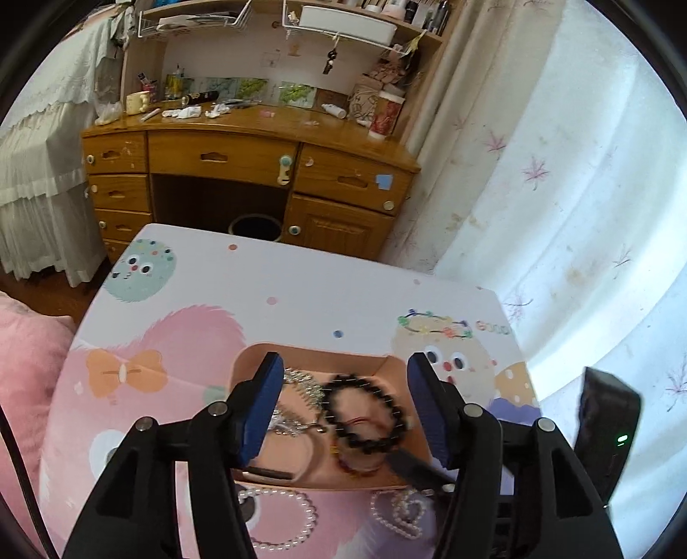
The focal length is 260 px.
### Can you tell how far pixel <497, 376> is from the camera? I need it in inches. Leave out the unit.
13.2

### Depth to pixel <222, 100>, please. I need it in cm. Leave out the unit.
79.3

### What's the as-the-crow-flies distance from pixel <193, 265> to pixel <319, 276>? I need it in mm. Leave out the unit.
179

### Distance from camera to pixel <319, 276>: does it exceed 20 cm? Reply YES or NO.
YES

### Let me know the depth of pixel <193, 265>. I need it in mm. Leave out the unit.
320

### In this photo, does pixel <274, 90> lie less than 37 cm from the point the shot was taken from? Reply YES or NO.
NO

